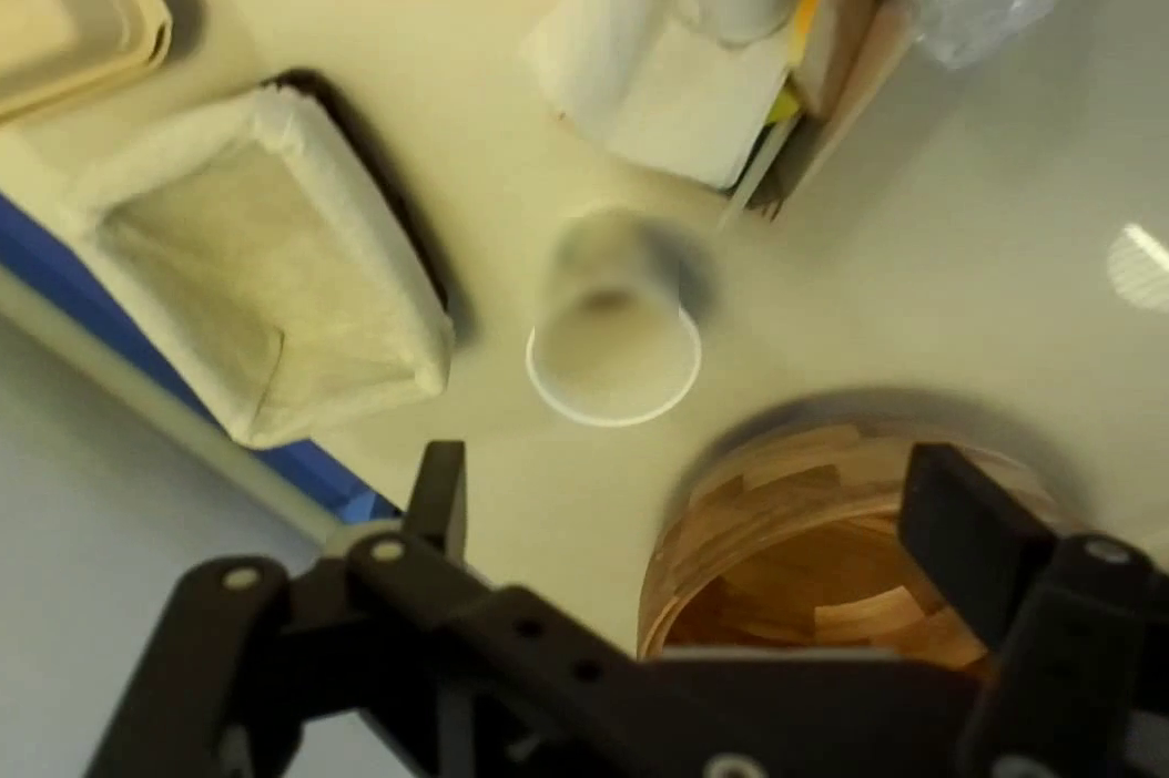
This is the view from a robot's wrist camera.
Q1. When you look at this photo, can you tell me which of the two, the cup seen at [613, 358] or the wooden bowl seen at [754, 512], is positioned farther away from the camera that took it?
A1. the cup

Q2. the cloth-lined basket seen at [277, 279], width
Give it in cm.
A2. 14.8 cm

